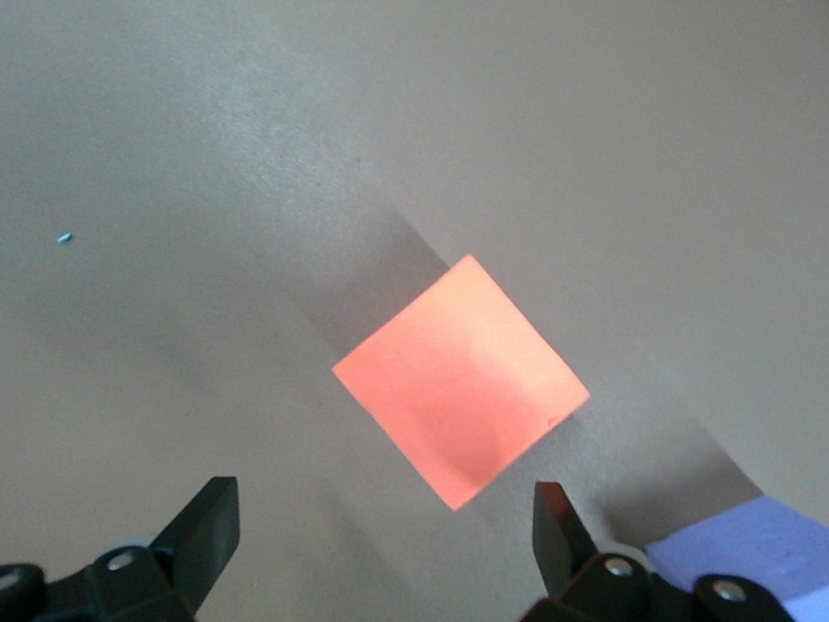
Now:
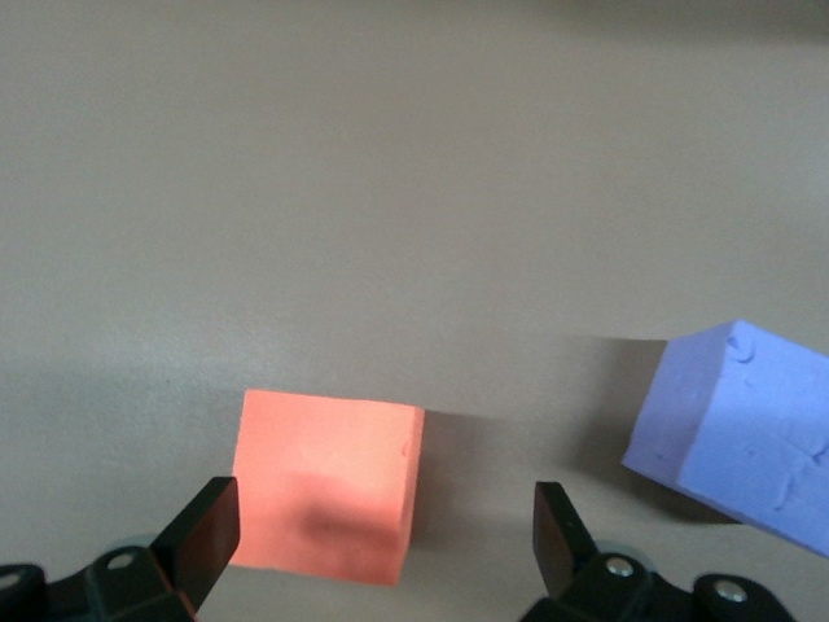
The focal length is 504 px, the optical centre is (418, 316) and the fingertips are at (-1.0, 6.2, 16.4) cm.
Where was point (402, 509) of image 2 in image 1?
[512, 459]
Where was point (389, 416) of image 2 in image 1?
[563, 381]
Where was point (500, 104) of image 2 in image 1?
out of view
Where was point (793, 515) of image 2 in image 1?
out of view
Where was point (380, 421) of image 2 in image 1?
[553, 380]
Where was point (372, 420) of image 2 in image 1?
[548, 372]
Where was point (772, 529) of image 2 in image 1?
out of view
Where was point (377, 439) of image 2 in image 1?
[539, 392]
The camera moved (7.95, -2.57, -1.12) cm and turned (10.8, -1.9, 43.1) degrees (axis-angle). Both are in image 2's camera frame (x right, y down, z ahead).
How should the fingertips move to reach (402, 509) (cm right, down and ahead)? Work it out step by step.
Match in image 1: (512, 459)
Lens distortion: small
With the camera's turn undone = (512, 459) rotated by (-10.8, 1.9, -43.1) degrees = (647, 442)
Shift in x = 647 - 402 = 245 px
Pixels from centre = 647 - 418 = 229 px
Depth = (focal length * move right - pixels from centre * move ahead) / shift = (504 * 7.95 - 229 * (-1.12)) / 245 = (4006.8 - (-256.48)) / 245 = 4263.28 / 245 = 17.4 cm
Right of the camera = (x - centre x) * depth / focal length = (402 - 418) * 17.4 / 504 = -0.6 cm
Down from the camera = (y - centre y) * depth / focal length = (509 - 316) * 17.4 / 504 = 6.7 cm
From the fingertips = (right, down, depth) - fingertips = (-0.6, 6.7, 17.4) - (-1.0, 6.2, 16.4) = (0.4, 0.5, 1.0) cm
Between the fingers? maybe
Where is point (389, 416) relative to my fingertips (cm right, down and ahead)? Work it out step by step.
Match in image 1: (563, 381)
Lens distortion: small
With the camera's turn undone = (563, 381) rotated by (-10.8, 1.9, -43.1) degrees = (623, 344)
Shift in x = 623 - 389 = 234 px
Pixels from centre = 623 - 418 = 205 px
Depth = (focal length * move right - pixels from centre * move ahead) / shift = (504 * 7.95 - 205 * (-1.12)) / 234 = (4006.8 - (-229.6)) / 234 = 4236.4 / 234 = 18.1 cm
Right of the camera = (x - centre x) * depth / focal length = (389 - 418) * 18.1 / 504 = -1.0 cm
Down from the camera = (y - centre y) * depth / focal length = (416 - 316) * 18.1 / 504 = 3.6 cm
From the fingertips = (right, down, depth) - fingertips = (-1.0, 3.6, 18.1) - (-1.0, 6.2, 16.4) = (0.0, -2.6, 1.7) cm
Between the fingers? no
